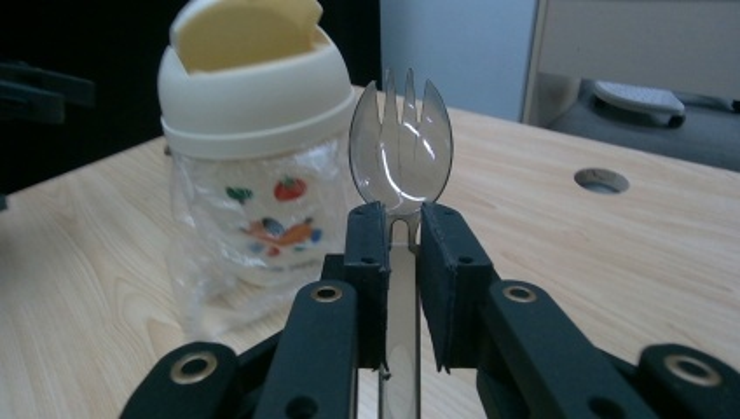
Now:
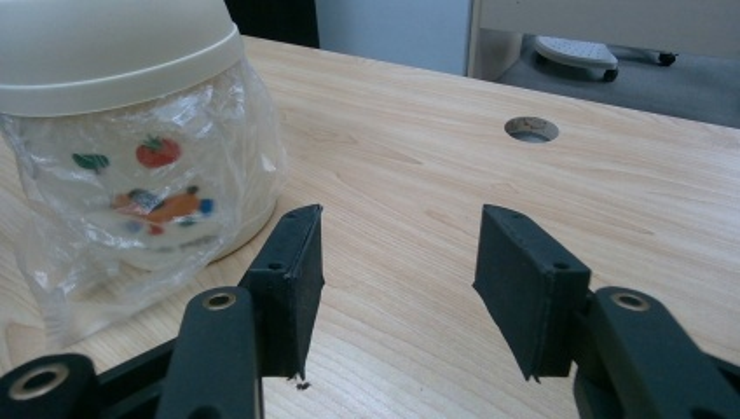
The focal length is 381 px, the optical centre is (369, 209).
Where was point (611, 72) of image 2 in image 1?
[677, 118]
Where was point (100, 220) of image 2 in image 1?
[233, 241]
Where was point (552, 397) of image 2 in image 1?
out of view
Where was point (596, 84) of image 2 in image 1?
[659, 130]
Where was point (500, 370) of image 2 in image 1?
hidden
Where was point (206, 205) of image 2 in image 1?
[316, 234]
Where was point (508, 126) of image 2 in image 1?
[578, 177]
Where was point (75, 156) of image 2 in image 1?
[228, 189]
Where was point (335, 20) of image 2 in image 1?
[396, 61]
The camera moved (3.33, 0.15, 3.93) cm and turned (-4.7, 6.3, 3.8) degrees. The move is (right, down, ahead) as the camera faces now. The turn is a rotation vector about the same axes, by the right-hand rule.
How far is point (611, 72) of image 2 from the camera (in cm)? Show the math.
In image 1: (677, 118)
Lens distortion: small
Without the rotation = (677, 118) rotated by (4.7, -6.3, -3.8) degrees = (612, 75)
Shift in y = 75 - 72 = 3 px, too small to triangulate
Depth ≈ 169.0 cm
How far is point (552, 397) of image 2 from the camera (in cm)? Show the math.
In image 1: out of view, so can't triangulate
Depth ≈ 18.1 cm
